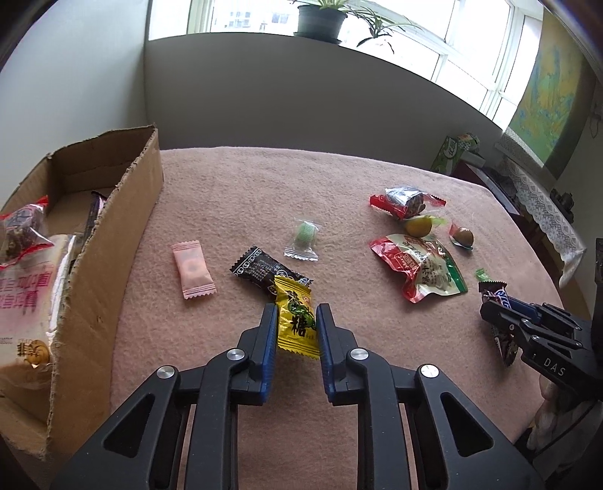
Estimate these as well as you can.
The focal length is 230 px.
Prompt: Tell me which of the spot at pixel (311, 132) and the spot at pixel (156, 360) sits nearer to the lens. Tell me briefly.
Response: Pretty sure it's the spot at pixel (156, 360).

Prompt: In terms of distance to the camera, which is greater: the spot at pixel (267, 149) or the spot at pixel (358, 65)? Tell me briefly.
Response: It would be the spot at pixel (358, 65).

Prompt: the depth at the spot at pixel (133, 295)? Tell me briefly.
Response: Depth: 12.5 cm.

